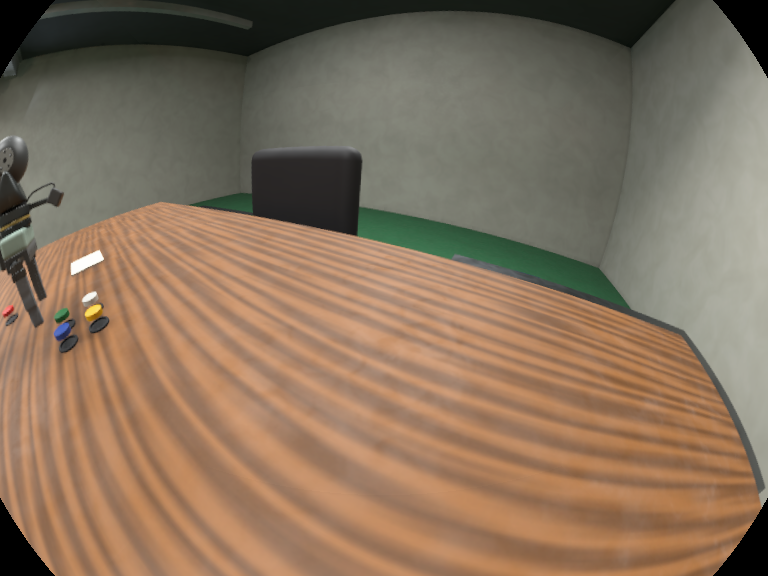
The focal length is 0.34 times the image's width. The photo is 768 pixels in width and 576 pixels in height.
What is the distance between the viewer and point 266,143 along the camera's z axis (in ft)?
18.36

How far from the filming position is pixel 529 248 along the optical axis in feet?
12.74

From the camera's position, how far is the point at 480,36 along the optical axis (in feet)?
9.28

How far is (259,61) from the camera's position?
463.7 centimetres

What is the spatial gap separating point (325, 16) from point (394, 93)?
2.45 meters

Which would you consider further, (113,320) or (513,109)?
(513,109)

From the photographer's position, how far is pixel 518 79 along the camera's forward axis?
9.734 ft

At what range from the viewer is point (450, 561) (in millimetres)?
90

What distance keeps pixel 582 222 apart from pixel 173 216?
5.02m

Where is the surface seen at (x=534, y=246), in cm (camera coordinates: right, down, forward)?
(262.0, -72.2, 404.1)

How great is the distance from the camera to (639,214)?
2.32 m

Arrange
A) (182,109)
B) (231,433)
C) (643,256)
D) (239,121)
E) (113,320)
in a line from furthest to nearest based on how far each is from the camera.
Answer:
(239,121)
(182,109)
(643,256)
(113,320)
(231,433)

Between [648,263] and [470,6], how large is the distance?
15.931 ft

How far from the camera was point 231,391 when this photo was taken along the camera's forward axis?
0.19m

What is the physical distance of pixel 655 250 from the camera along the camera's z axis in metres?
1.90

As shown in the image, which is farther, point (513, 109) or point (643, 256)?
point (513, 109)

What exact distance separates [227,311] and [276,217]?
665 mm

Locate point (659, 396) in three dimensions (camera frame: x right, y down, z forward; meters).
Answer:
(0.358, 0.141, 0.185)

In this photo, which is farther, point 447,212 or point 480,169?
point 447,212

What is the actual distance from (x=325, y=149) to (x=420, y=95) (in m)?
4.40

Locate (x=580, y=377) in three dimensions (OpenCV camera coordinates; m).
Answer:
(0.225, 0.103, 0.232)

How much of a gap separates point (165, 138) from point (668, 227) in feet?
29.61

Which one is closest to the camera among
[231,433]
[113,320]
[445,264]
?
[231,433]
